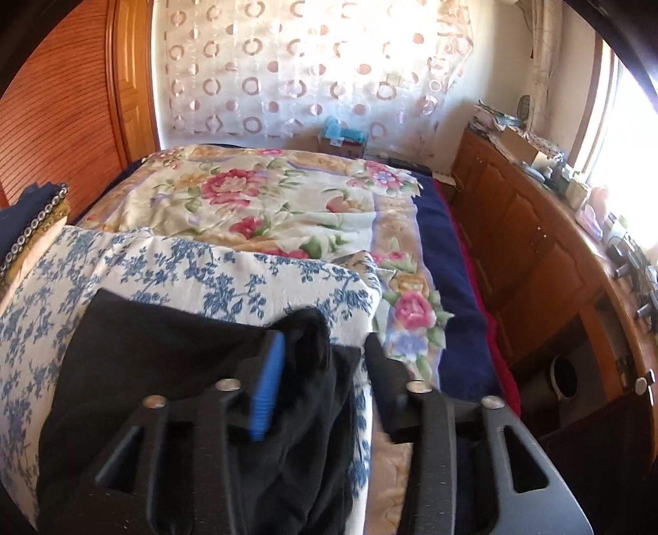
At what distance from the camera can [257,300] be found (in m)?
0.25

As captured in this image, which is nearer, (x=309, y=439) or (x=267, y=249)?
(x=309, y=439)

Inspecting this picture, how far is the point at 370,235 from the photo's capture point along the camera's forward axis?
0.78 m

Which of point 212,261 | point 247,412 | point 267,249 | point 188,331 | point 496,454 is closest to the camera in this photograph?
point 496,454

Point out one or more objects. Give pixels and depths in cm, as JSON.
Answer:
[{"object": "cluttered wooden cabinet", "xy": [526, 246], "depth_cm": 90.0}, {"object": "garment", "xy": [164, 350], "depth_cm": 17.9}, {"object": "pink-flowered quilt", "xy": [267, 197], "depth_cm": 87.4}]

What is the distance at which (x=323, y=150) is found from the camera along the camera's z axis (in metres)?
1.55

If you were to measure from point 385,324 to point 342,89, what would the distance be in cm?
162.6

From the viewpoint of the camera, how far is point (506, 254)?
3.463 feet

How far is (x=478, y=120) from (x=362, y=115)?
85.9 centimetres

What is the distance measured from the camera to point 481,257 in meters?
1.29

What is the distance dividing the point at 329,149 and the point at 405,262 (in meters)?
1.17

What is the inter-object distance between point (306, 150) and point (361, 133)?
44.4cm

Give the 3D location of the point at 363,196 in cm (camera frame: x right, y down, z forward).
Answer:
(15.7, -29.5, 92.8)

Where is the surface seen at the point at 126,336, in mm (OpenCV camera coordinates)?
(-182, 58, 179)

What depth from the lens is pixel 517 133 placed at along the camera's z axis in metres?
0.95

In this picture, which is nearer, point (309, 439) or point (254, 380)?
point (254, 380)

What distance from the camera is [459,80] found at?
3.886ft

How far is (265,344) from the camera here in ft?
0.34
